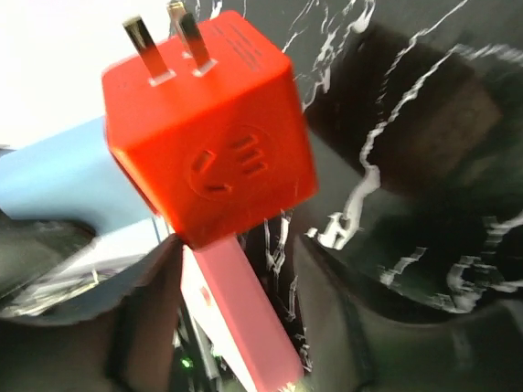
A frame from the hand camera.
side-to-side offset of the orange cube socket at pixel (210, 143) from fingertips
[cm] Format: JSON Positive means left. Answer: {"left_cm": 0.8}
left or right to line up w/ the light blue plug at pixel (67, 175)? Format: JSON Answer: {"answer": "left"}
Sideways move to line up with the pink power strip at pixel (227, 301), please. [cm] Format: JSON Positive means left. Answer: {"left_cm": 0.8}
